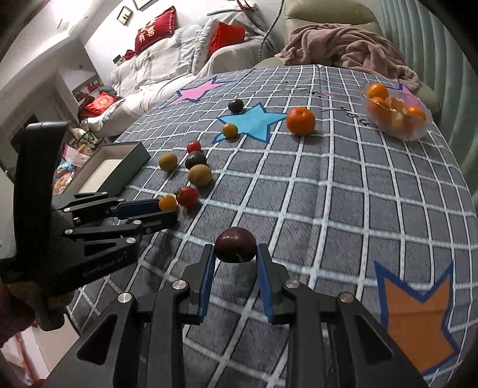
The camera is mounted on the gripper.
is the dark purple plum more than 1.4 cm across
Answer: yes
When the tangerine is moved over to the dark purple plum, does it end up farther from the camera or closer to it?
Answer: closer
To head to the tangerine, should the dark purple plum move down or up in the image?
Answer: up
